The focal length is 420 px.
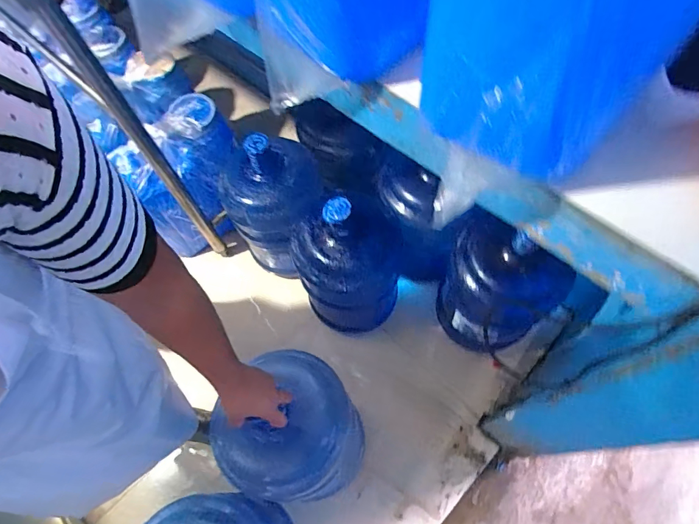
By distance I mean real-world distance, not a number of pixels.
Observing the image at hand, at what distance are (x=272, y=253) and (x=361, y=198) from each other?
0.31m

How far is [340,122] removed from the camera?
108.5cm

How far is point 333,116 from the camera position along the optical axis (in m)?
1.08

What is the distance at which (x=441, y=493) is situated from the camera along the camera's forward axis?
3.428 feet

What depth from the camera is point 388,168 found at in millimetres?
1069

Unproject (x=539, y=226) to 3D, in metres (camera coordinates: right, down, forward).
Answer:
(0.210, -0.039, 0.469)

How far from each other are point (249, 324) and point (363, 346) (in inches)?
14.68

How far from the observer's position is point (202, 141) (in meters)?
1.09

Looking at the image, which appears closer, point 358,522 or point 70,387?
point 70,387

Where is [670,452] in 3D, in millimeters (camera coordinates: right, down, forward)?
(846, 502, 1118)

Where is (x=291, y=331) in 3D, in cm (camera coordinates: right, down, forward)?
(-18.3, 22.0, 135.1)

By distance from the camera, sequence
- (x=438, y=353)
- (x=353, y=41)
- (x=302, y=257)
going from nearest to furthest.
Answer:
(x=353, y=41) → (x=302, y=257) → (x=438, y=353)

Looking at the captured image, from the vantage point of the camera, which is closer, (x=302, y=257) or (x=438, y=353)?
(x=302, y=257)

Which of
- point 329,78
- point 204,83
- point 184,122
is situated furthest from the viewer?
point 204,83

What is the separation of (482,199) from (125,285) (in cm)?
37.7

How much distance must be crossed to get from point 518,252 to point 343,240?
0.37m

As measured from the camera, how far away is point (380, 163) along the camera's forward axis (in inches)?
42.56

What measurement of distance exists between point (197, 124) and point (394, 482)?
1041 millimetres

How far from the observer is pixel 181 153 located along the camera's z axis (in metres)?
1.10

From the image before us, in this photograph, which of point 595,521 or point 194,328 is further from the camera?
point 595,521

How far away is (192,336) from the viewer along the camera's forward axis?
0.51m

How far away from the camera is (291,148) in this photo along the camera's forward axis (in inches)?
43.67

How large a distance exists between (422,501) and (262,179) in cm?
88.3
